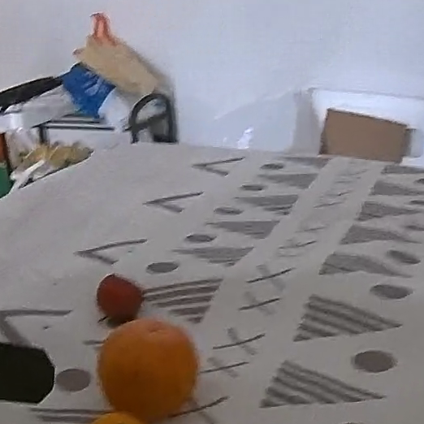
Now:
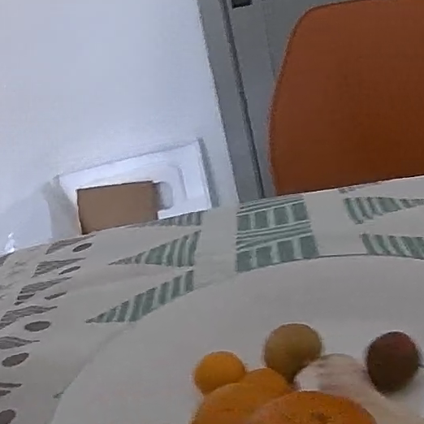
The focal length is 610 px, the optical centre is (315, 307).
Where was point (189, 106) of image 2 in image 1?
out of view
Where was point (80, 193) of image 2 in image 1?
[330, 113]
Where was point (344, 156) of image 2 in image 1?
out of view
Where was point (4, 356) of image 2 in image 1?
[370, 281]
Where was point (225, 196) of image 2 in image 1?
out of view
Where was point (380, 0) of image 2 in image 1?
out of view
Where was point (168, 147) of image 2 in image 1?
out of view
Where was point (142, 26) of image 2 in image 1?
out of view
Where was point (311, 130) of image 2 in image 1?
out of view
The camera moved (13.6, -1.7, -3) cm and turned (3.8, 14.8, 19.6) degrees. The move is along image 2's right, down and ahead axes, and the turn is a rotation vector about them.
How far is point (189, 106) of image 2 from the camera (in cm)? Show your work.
In image 1: out of view, so can't triangulate
Estimated depth: about 158.3 cm
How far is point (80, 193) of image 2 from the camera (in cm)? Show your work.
In image 1: (330, 113)
Lens distortion: too large to triangulate
Estimated depth: about 164.7 cm
